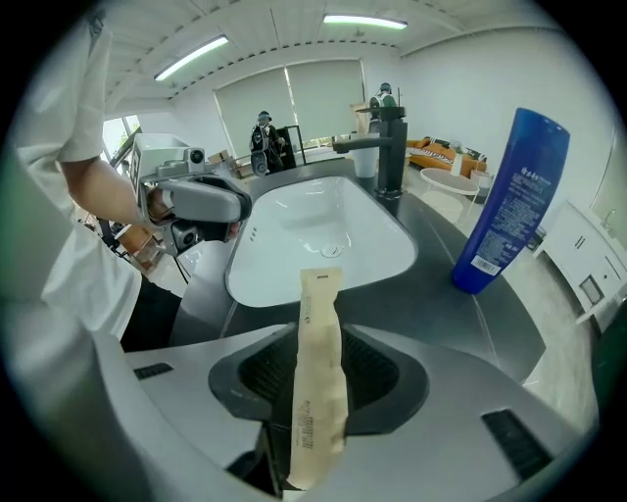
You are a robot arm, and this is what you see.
Query: Which of the surface at 427,234 and the counter @ 430,315 is at the front, depth-wise?
Result: counter @ 430,315
Query: Camera-to-surface at 332,136 range? Report lengths in centimeters. Digits only.
Result: 336.3
Query: So how far away from us is the surface at 409,272 in this picture? Report lengths in centimeters. Digits only.
Result: 18.2
Query: Say which is more distant from the camera: the surface at 432,134 or the surface at 239,213.
Result: surface at 432,134
Query: Between the surface at 416,203 and the surface at 189,342, what's closest to the camera?
Result: surface at 189,342
Query: For the log: distance between the surface at 427,234 and the counter @ 430,315? Report lengths in centimeters. Digits only.
Result: 14.2
